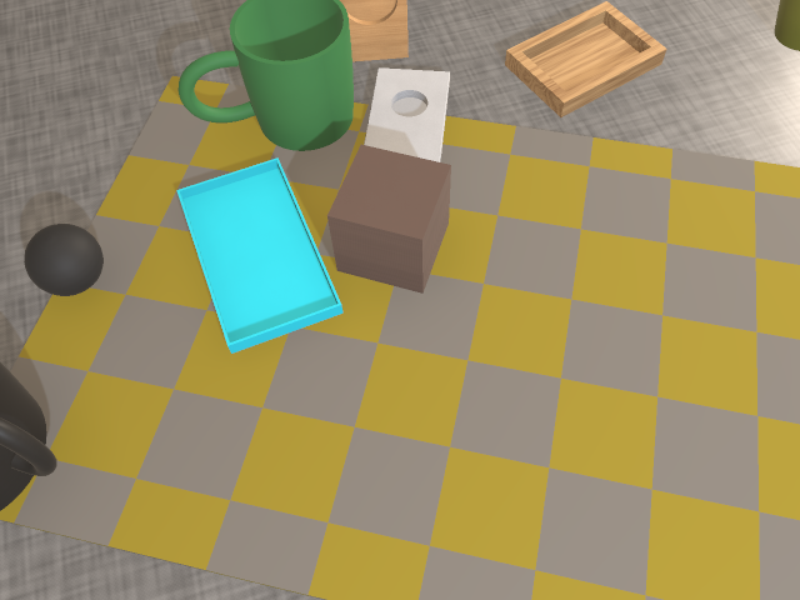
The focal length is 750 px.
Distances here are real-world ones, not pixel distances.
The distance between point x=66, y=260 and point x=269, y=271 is 114 millimetres.
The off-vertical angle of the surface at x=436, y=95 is 90°.
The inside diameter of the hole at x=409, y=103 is 26 millimetres.
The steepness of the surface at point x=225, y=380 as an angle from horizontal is 0°.
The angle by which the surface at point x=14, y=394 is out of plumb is 2°.
